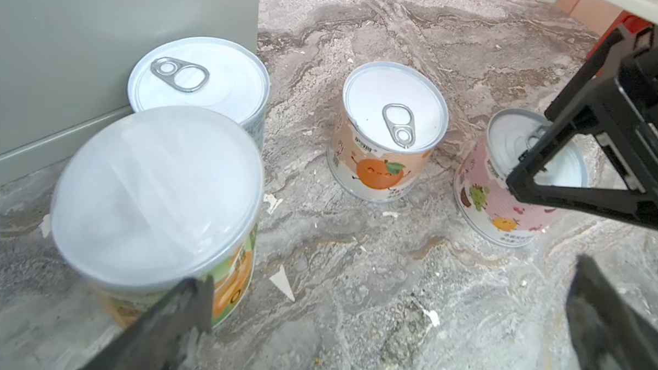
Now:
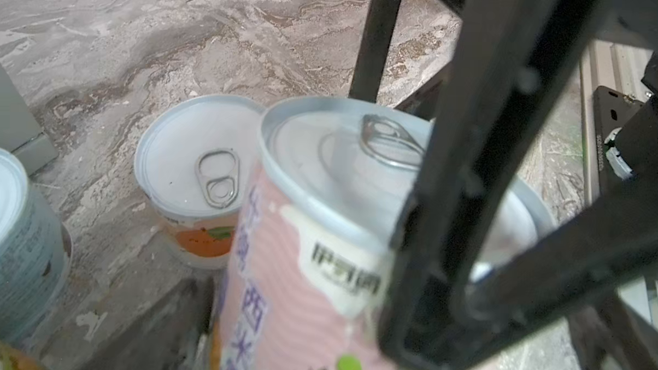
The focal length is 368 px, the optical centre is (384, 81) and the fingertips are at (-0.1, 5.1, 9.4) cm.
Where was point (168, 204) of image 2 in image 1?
[365, 133]
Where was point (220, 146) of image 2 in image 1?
[400, 103]
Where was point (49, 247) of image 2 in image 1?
[260, 136]
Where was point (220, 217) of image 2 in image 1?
[404, 154]
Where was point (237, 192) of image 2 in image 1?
[413, 139]
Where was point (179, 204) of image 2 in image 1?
[373, 136]
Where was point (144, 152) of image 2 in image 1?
[348, 89]
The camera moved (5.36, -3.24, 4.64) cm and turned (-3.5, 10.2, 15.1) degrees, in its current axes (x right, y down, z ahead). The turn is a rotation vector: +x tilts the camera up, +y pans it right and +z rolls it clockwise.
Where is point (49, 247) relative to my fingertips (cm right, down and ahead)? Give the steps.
In image 1: (260, 136)
Lens distortion: small
Corrected for the turn = (260, 136) rotated by (3.5, -10.2, -15.1) degrees = (202, 158)
Parallax in x = 202 - 49 = 153 px
Pixels from centre = 202 - 384 = -182 px
Depth = (focal length * move right - pixels from centre * move ahead) / parallax = (368 * 5.36 - (-182) * 4.64) / 153 = (1972.48 - (-844.48)) / 153 = 2816.96 / 153 = 18.4 cm
Right of the camera: about -16.8 cm
Down from the camera: about 7.7 cm
From the fingertips = (right, down, depth) - fingertips = (-16.8, 7.7, 18.4) - (-0.1, 5.1, 9.4) = (-16.7, 2.6, 9.0) cm
Between the fingers? no
